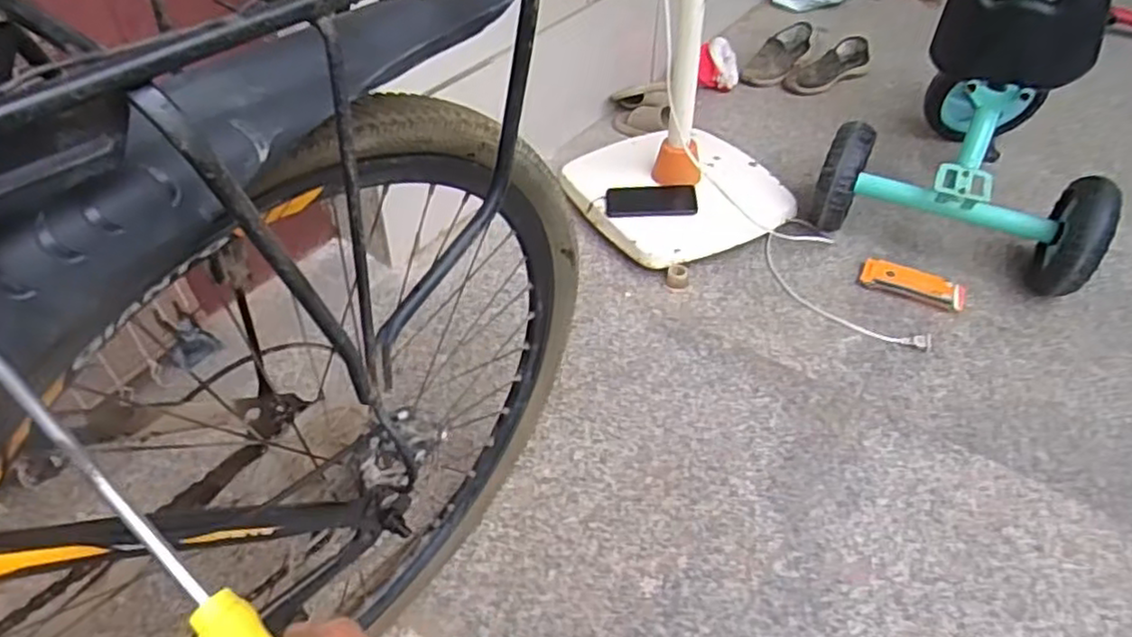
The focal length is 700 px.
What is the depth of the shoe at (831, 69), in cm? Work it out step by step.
Edge pixels: (786, 90), (868, 40)
Actual size across the line of sight ≈ 23.3 cm
Apparent size = √((868 − 786)² + (90 − 40)²) = 96 px
Depth = focal length × actual size ÷ apparent size = 700 × 23.3 ÷ 96 = 169.9 cm
